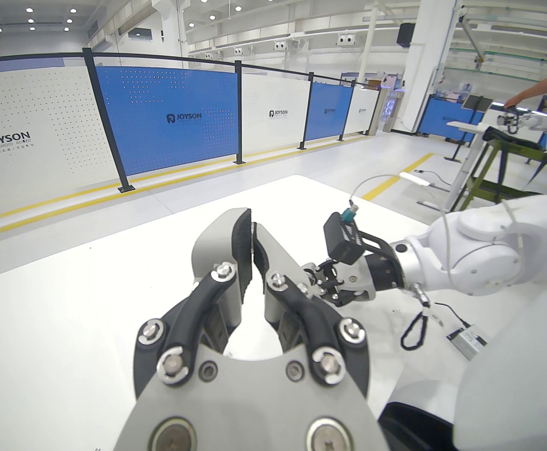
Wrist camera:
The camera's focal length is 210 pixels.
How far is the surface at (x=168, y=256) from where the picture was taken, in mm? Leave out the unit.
438

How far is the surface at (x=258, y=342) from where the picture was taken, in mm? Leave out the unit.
302

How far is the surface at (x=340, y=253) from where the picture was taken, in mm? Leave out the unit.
239

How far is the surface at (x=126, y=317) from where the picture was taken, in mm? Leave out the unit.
320

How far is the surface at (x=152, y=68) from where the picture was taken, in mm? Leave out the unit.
1722

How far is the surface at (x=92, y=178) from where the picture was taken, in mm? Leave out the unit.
1797

